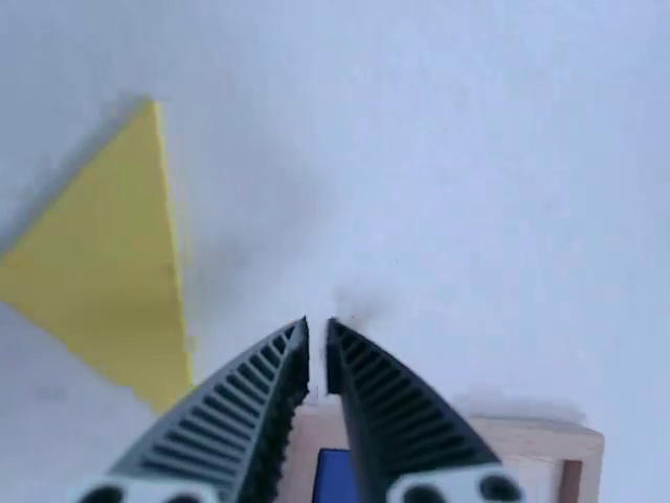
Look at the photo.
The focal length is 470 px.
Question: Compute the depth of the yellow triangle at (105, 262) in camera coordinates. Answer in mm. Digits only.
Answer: 133

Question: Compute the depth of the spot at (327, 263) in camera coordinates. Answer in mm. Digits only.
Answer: 157

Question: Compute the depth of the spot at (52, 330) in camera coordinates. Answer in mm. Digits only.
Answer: 130

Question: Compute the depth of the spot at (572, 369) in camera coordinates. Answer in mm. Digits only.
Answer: 184

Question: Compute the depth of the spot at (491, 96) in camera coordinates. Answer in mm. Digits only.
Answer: 179

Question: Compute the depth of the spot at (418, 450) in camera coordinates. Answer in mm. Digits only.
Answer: 84

